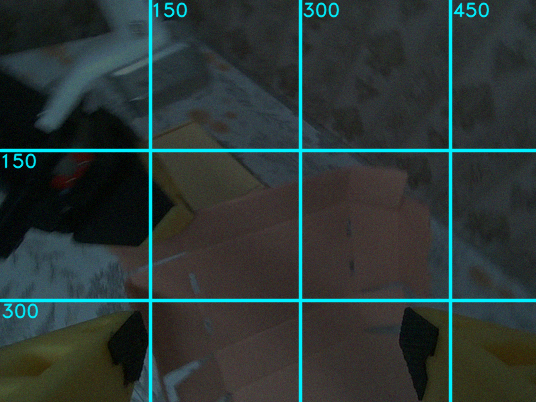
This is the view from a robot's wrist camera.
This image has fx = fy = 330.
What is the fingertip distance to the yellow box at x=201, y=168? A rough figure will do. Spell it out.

thirty-five centimetres

